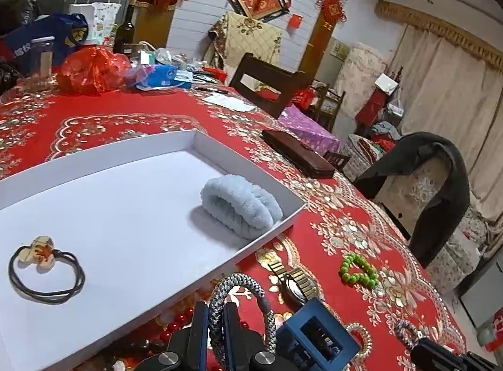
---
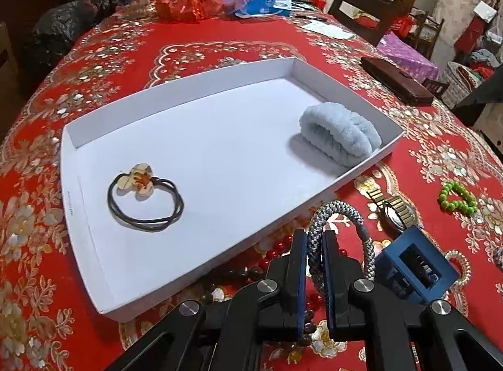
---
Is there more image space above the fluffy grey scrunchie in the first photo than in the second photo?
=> yes
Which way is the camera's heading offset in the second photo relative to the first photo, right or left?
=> left
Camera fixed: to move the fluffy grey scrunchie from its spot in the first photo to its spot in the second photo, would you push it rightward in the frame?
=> yes
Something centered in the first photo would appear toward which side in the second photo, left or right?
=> right
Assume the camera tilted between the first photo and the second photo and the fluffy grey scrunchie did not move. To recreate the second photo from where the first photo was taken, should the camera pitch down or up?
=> down
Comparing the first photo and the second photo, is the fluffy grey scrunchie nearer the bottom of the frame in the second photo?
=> no
